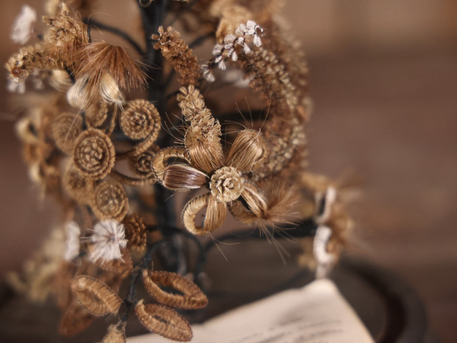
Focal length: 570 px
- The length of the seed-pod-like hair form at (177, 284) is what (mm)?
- 24mm
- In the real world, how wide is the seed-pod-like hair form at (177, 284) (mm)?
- 11mm
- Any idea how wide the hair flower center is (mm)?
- 12mm
